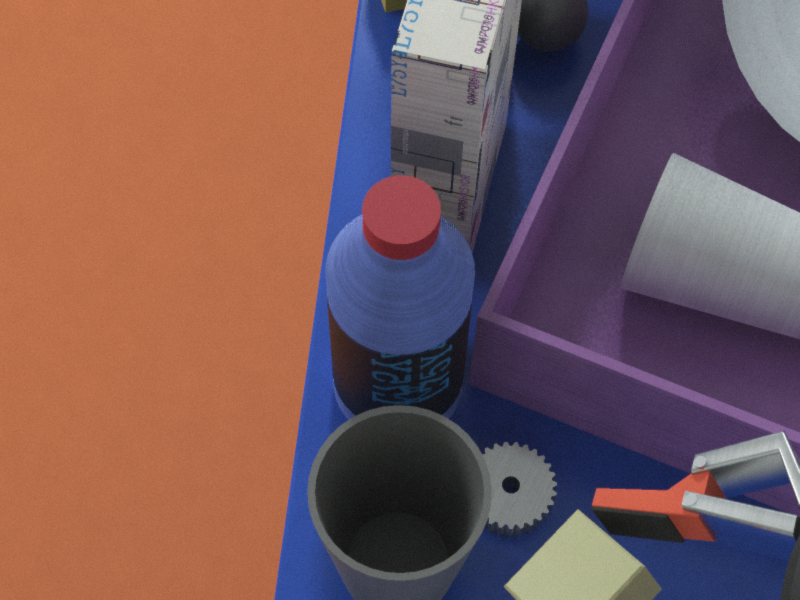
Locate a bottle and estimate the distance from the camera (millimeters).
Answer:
[399, 302], 632 millimeters

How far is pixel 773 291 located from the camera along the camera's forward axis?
2.366 ft

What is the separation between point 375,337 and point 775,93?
260 millimetres

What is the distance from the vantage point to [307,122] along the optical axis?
1.832m

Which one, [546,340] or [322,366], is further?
[322,366]

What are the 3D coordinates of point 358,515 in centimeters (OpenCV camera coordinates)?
(-1.8, 9.6, 71.2)

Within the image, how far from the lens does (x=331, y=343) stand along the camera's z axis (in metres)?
0.702

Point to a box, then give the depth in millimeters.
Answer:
(453, 99), 646 millimeters

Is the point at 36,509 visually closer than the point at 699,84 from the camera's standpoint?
No

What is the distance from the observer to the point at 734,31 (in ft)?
2.583

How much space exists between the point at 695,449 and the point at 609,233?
12.9cm

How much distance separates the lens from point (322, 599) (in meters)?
0.713

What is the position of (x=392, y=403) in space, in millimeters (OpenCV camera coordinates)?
(-3, 45, 704)

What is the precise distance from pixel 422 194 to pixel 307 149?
1.215m

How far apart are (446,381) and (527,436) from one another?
66 millimetres

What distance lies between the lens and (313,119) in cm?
183.4

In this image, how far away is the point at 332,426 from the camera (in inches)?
29.52

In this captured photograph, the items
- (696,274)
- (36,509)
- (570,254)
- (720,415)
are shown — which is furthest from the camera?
(36,509)

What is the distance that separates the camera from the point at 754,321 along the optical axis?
0.738 m
